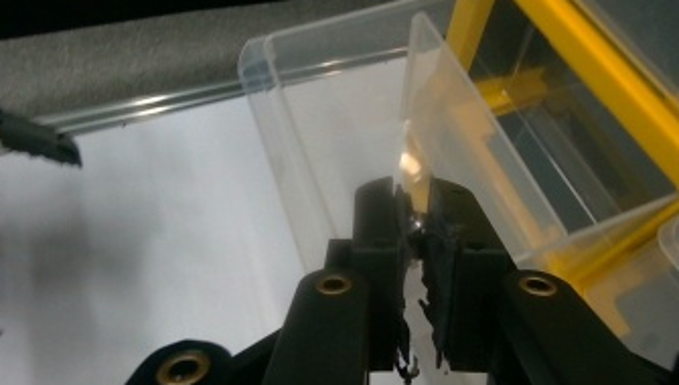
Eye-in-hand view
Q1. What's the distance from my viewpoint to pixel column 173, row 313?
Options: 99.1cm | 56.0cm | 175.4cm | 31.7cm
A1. 31.7cm

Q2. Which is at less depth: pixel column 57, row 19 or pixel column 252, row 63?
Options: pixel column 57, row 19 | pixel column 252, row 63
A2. pixel column 252, row 63

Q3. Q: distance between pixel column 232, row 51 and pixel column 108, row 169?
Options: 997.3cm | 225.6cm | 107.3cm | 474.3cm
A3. 107.3cm

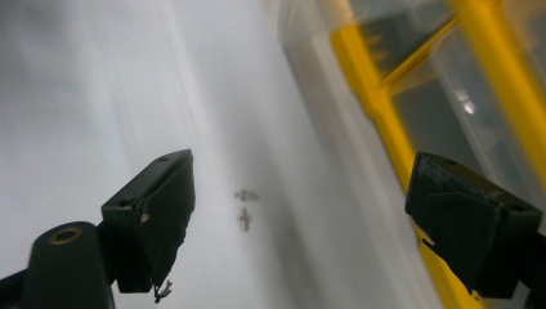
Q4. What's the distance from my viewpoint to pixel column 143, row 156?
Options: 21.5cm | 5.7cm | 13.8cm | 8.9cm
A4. 21.5cm

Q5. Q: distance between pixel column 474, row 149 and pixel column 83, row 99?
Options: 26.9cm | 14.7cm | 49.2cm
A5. 26.9cm

